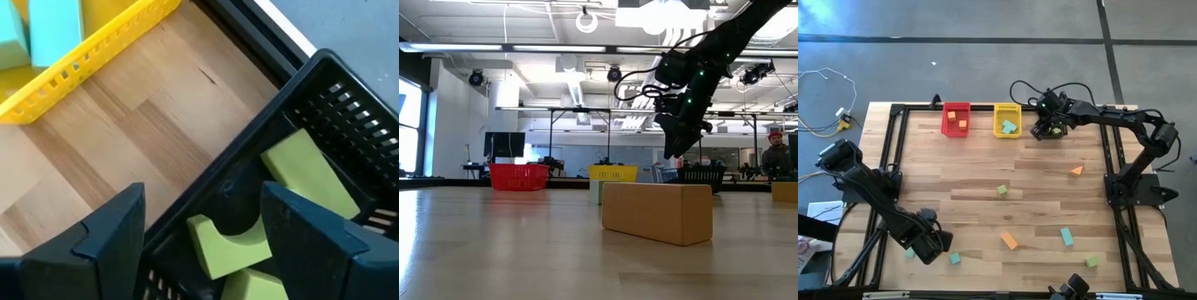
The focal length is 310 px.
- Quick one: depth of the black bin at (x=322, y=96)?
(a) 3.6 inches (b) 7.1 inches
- (b) 7.1 inches
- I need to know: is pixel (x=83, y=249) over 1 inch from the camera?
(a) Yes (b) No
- (a) Yes
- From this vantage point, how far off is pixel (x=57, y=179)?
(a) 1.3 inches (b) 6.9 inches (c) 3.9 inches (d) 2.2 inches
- (b) 6.9 inches
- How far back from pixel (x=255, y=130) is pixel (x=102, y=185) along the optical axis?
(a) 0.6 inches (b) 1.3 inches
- (b) 1.3 inches
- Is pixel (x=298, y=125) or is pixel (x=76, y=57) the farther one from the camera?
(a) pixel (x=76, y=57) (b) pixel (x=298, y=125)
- (b) pixel (x=298, y=125)
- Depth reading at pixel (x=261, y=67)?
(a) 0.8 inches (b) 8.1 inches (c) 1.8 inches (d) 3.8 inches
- (b) 8.1 inches
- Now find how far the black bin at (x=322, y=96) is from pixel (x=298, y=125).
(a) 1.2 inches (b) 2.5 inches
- (a) 1.2 inches
